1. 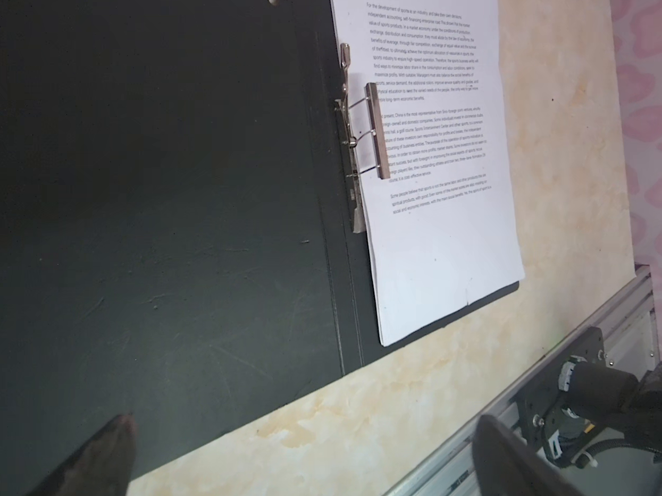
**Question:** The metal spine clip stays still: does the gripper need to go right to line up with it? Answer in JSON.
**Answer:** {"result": true}

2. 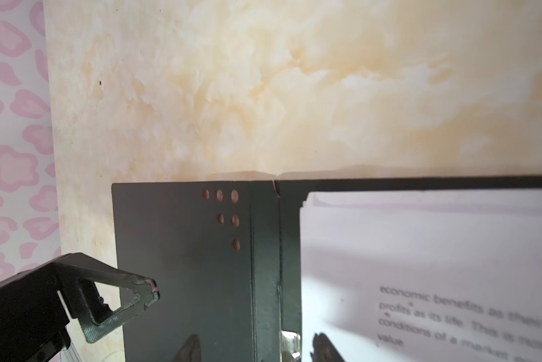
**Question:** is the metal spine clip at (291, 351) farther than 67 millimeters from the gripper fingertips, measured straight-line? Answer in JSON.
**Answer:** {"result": false}

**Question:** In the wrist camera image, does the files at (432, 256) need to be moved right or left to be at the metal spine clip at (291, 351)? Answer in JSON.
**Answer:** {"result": "left"}

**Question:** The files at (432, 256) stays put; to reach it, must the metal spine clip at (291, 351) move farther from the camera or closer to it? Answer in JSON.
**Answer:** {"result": "closer"}

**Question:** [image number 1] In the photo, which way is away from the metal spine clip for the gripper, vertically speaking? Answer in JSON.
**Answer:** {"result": "down"}

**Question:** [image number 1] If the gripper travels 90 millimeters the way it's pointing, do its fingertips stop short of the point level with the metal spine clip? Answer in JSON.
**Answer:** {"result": true}

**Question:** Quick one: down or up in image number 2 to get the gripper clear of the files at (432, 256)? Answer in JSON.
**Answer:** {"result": "down"}

